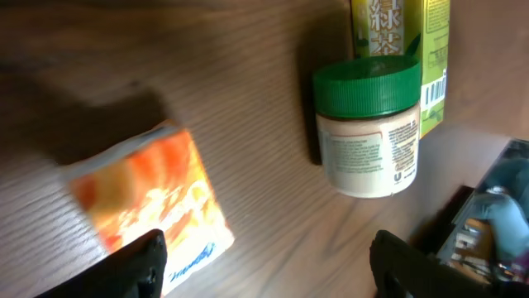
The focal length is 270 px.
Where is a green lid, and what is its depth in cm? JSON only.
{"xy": [366, 87], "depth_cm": 14.9}
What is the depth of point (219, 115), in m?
0.156
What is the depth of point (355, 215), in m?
0.278
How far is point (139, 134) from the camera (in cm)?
13.2
